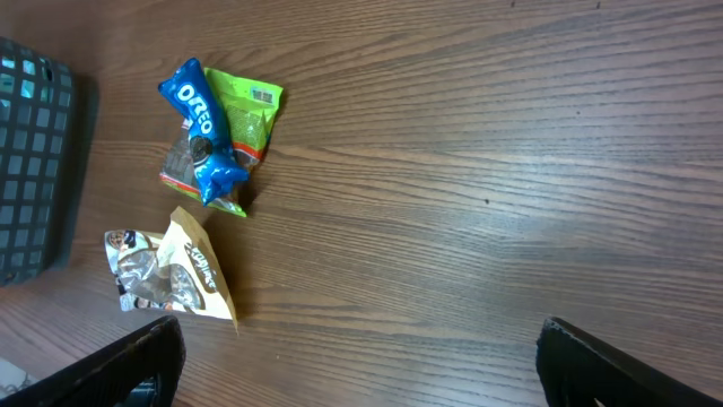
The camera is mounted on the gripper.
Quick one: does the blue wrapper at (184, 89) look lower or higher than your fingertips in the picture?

In the picture, the blue wrapper at (184, 89) appears higher than the fingertips.

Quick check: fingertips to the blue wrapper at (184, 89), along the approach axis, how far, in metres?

That'd be 0.349 m.

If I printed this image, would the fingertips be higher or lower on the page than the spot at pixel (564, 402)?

The fingertips are higher in the image.

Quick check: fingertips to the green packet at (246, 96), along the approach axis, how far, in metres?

That'd be 0.381 m.

